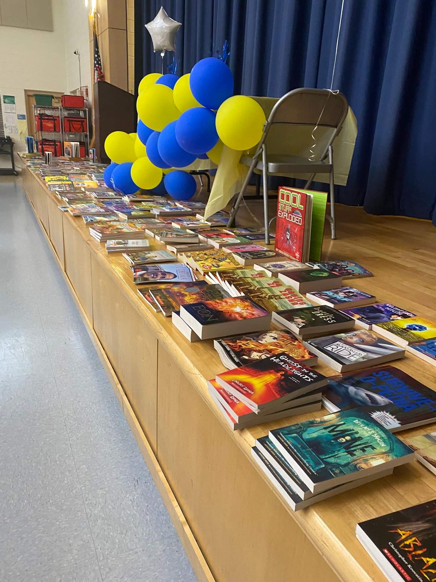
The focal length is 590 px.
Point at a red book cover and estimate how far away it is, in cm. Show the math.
Position in the image: (290, 221)
Edge pixels: (290, 256), (291, 188)
Span in pixels = √((291 − 290)² + (256 − 188)²) = 68 px
Actual span ≈ 28.9 cm
Distance = focal length × actual span ÷ span in pixels = 590 × 28.9 ÷ 68 = 250.8 cm
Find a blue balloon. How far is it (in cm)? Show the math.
Position in the image: (211, 82)
Edge pixels: (208, 56), (214, 108)
Span in pixels = √((214 − 208)² + (108 − 56)²) = 52 px
Actual span ≈ 25.8 cm
Distance = focal length × actual span ÷ span in pixels = 590 × 25.8 ÷ 52 = 292.7 cm
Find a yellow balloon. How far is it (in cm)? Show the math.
Position in the image: (240, 122)
Edge pixels: (239, 149), (240, 95)
Span in pixels = √((240 − 239)² + (149 − 95)²) = 54 px
Actual span ≈ 25.3 cm
Distance = focal length × actual span ÷ span in pixels = 590 × 25.3 ÷ 54 = 276.4 cm
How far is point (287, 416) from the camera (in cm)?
152.6
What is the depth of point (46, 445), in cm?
215.0
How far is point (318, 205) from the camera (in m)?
2.43
